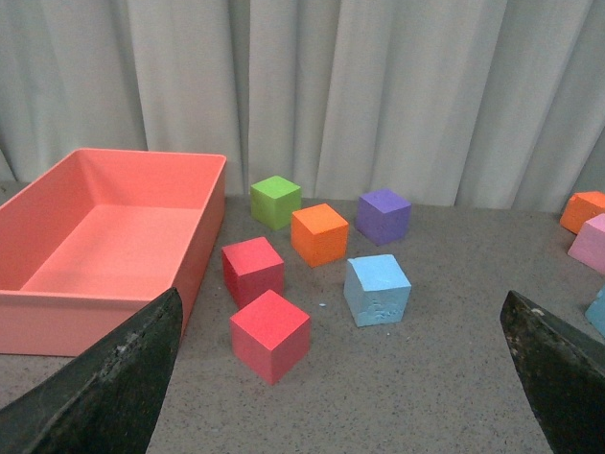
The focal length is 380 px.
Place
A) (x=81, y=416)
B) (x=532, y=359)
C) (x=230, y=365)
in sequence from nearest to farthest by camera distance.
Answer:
(x=81, y=416), (x=532, y=359), (x=230, y=365)

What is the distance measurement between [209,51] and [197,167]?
0.178 m

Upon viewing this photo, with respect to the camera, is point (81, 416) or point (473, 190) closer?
point (81, 416)

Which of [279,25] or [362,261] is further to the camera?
[279,25]

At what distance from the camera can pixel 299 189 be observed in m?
0.627

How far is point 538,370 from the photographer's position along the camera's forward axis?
84mm

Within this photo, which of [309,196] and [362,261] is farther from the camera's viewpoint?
[309,196]

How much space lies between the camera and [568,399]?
0.076 meters

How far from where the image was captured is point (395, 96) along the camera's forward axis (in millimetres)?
632

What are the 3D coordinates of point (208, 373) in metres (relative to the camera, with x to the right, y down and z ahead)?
(-0.098, 0.153, 0.395)

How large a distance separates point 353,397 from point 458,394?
11.2cm

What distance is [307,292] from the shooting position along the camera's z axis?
508mm

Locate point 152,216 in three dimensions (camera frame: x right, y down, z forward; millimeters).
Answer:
(-251, -18, 641)

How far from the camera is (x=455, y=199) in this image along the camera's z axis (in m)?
0.744

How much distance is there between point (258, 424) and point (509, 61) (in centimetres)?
62.6

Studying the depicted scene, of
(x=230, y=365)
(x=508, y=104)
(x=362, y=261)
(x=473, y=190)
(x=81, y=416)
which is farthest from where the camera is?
(x=473, y=190)

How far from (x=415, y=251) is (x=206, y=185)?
0.356 m

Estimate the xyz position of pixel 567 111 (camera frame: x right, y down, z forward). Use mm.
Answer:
(450, -196, 646)

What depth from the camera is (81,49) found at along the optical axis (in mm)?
585

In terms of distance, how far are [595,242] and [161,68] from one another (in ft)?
2.366

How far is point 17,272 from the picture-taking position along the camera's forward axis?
0.477 metres

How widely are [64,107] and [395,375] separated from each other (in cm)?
67.7

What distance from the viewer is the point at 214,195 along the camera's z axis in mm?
539
